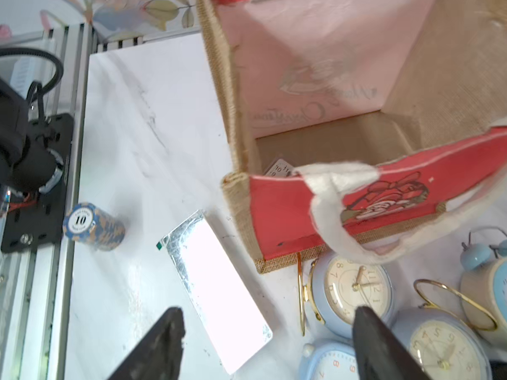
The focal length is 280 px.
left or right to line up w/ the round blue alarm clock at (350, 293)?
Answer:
From what I can see, right.
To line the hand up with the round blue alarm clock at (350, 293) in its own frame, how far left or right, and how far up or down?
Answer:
It's 0.084 m right and 0.151 m down in the gripper's frame.
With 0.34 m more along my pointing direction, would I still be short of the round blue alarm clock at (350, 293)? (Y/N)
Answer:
N
